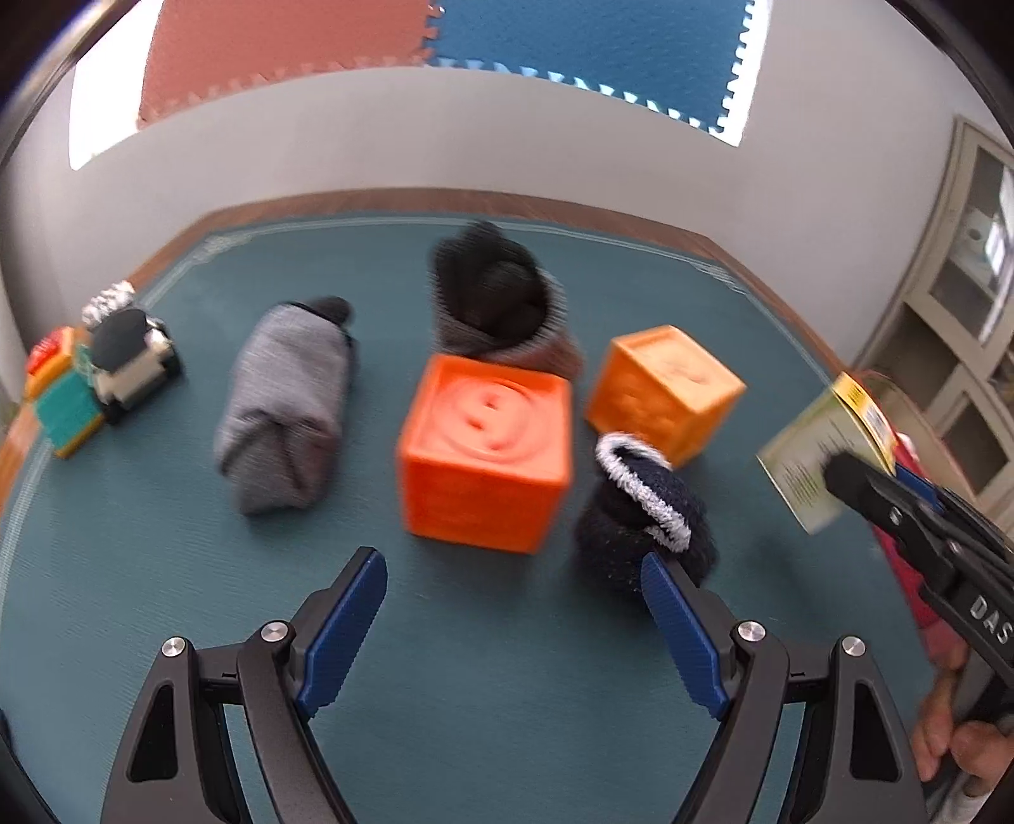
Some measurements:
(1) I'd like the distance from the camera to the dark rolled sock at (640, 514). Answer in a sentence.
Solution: In this image, the depth of the dark rolled sock at (640, 514) is roughly 11.4 centimetres.
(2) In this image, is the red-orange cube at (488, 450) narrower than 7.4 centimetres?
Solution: Yes
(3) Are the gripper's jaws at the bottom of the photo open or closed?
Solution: The jaws are open, with a gap between them.
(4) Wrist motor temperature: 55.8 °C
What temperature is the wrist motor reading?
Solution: 55.8 °C
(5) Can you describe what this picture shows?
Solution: A gripper with blue pads reaches over a teal tabletop holding rolled socks, orange blocks and a few other small items, while another gripper is at the right.
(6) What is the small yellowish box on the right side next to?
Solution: A second black gripper
